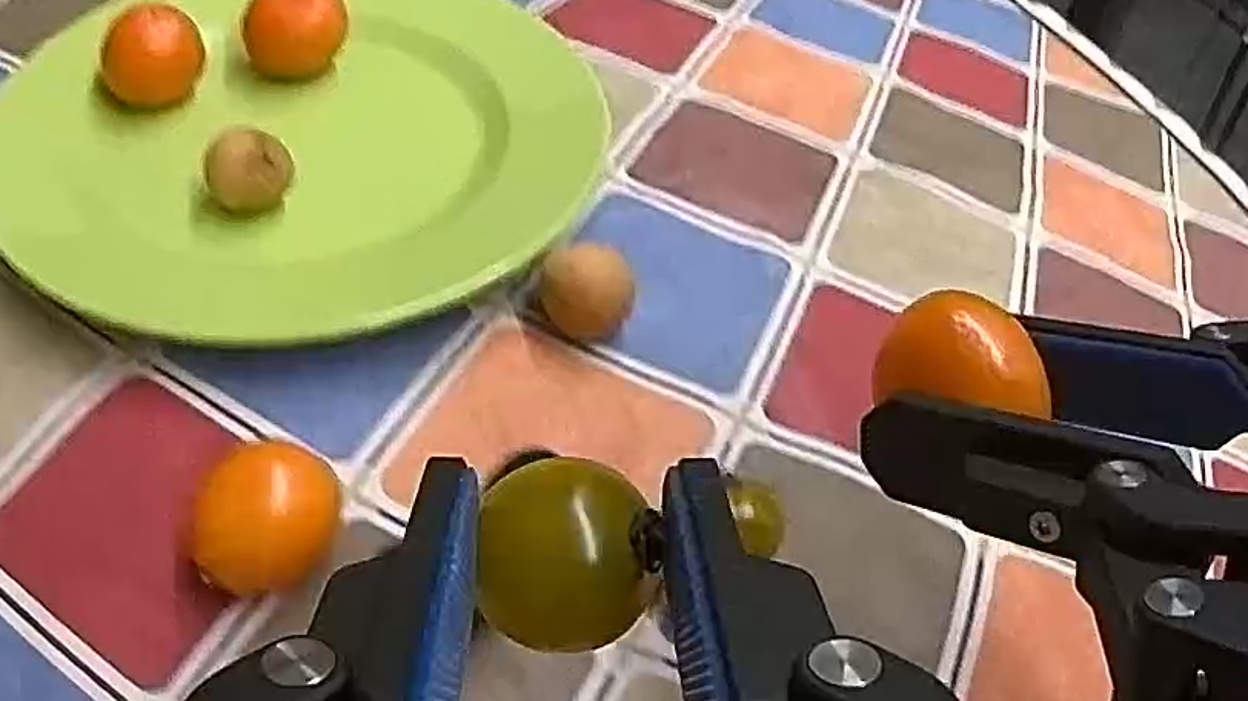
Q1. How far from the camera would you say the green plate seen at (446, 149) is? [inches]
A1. 12.3in

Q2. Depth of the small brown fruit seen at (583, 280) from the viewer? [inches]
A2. 9.9in

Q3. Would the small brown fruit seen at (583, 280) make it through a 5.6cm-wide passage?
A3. yes

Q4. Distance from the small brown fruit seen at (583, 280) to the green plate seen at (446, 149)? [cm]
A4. 8.7cm

